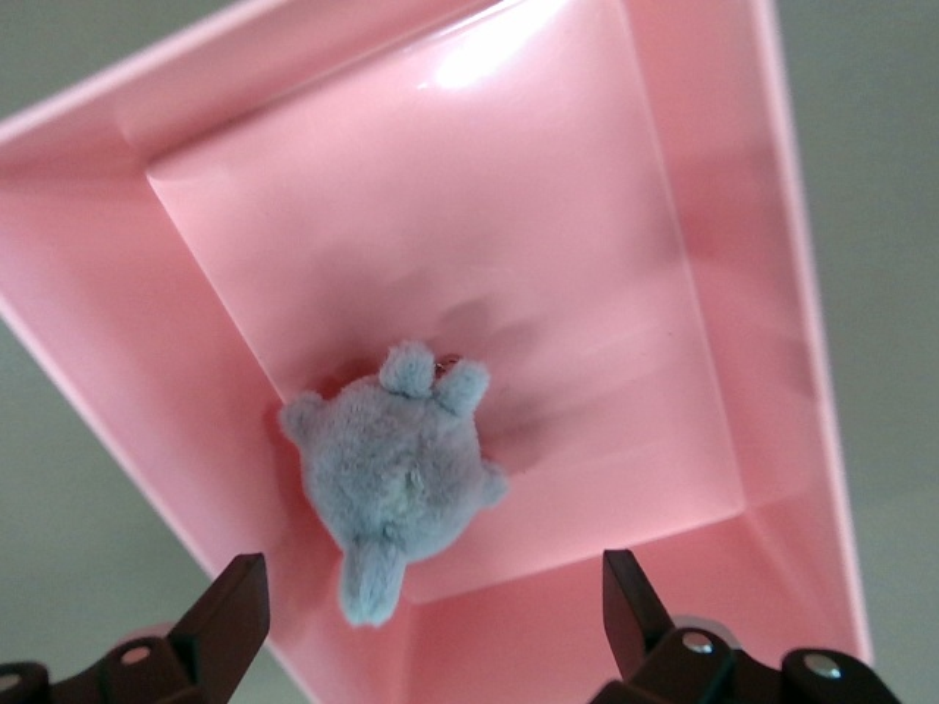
- end effector line-up move for the pink bin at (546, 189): right 4.5 centimeters, up 12.2 centimeters
- the plush toy distance (gripper tips): 8.5 centimeters
- fingertip approach offset of the pink bin: 10.5 centimeters
